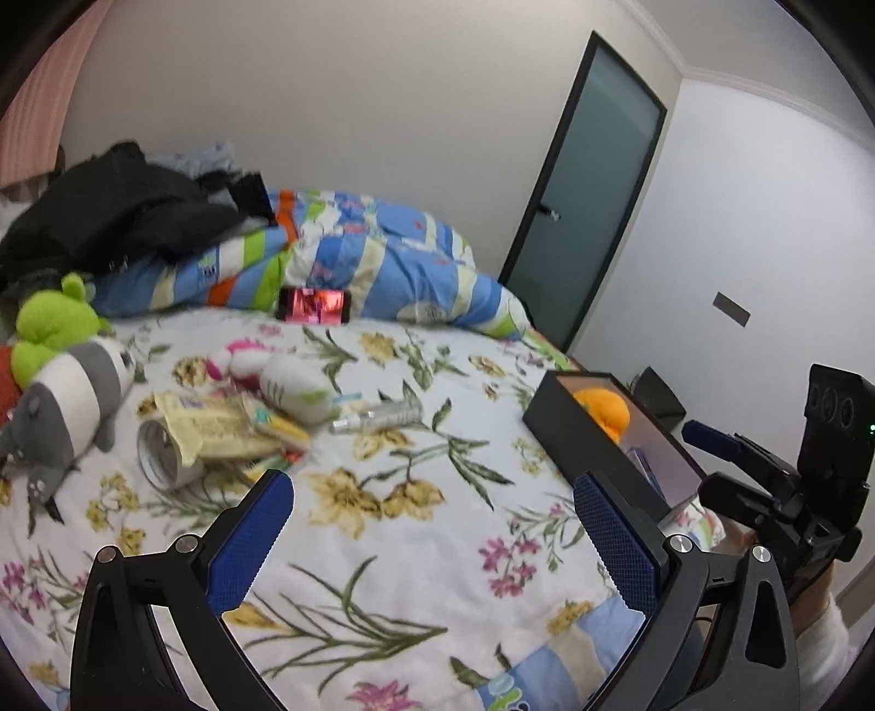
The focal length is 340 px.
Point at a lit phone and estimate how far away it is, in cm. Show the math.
Location: (313, 307)
Endpoints: (311, 324), (314, 288)
Span in pixels = √((314 - 311)² + (324 - 288)²) = 36 px
True span ≈ 7.7 cm
Distance from the camera = focal length × true span / span in pixels = 340 × 7.7 / 36 = 72.7 cm
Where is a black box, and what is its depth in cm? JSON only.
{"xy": [596, 460], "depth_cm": 45.6}
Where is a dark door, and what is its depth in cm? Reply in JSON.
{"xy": [580, 208], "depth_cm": 163.5}
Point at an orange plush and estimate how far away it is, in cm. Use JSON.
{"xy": [605, 411], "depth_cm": 52.6}
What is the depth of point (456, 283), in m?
0.78
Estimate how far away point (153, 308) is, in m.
0.49
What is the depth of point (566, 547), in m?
0.38
